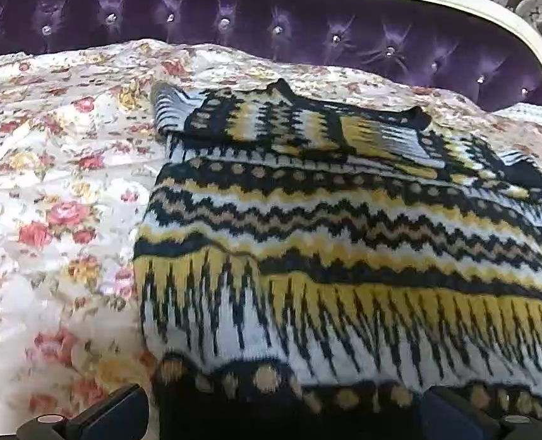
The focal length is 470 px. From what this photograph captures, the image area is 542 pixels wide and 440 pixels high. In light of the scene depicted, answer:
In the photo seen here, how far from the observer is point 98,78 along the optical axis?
1.738ft

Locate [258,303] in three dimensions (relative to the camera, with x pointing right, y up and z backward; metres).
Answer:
(-0.006, -0.042, -0.232)

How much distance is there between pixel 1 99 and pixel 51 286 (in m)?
0.337

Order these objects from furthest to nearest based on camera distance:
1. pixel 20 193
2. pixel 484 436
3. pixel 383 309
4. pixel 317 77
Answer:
pixel 317 77, pixel 20 193, pixel 383 309, pixel 484 436

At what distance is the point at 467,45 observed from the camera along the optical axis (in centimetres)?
74.4

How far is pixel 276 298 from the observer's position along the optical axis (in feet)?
0.788

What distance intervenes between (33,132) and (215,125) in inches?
6.07

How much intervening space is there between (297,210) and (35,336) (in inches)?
7.59

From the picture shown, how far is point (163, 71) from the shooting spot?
0.529m

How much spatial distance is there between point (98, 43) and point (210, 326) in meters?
0.652

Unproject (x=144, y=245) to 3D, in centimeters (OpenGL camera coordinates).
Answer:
(-7.1, -1.3, -26.0)

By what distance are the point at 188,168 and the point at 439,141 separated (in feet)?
0.929

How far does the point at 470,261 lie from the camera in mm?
309

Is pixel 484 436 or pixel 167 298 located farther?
pixel 167 298

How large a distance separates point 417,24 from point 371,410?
71.7 cm

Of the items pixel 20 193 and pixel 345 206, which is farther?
pixel 345 206

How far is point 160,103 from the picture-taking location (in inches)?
16.34

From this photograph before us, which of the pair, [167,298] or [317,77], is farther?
[317,77]

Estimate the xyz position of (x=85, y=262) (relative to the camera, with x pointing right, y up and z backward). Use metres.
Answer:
(-0.102, -0.021, -0.244)

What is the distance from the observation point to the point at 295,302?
242 millimetres

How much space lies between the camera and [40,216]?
27.3cm

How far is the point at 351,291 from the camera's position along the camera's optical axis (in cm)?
25.8

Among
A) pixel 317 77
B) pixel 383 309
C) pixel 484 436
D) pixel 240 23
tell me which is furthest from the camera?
pixel 240 23
